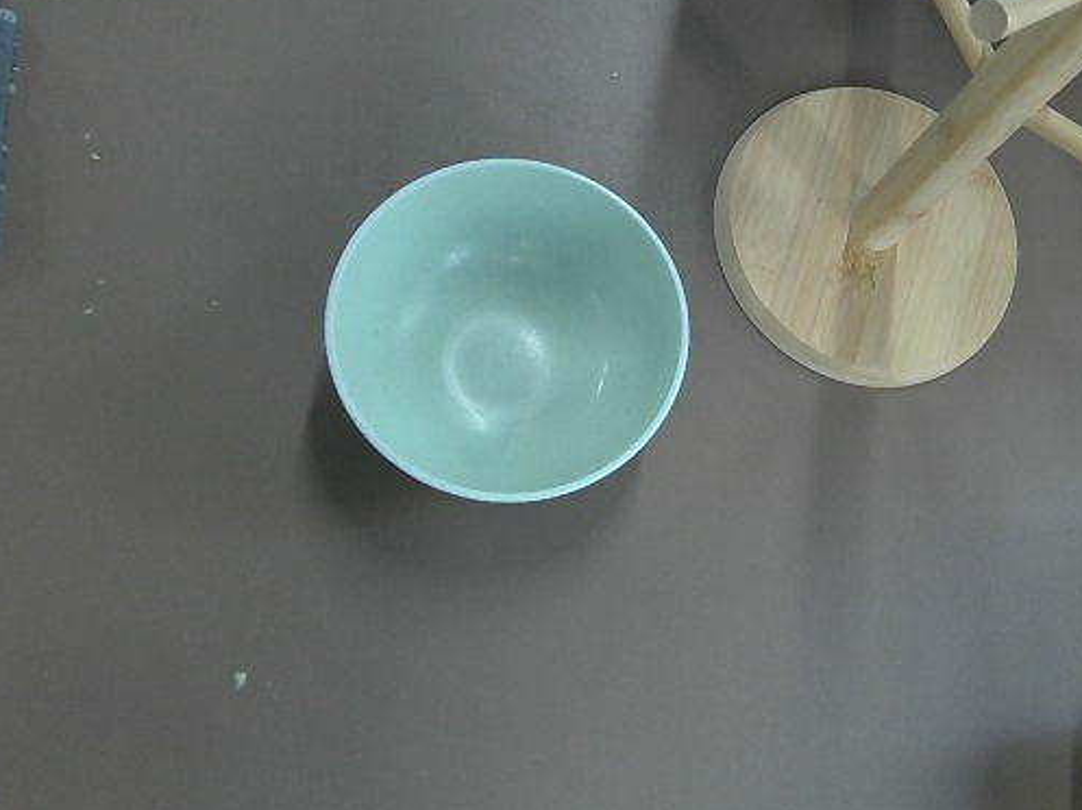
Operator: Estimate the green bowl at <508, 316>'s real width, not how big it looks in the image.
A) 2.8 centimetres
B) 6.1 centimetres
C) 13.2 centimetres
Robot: C
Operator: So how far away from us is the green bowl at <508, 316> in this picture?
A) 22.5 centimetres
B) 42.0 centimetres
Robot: B
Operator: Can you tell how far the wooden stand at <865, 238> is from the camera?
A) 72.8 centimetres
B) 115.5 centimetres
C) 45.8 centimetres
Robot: C
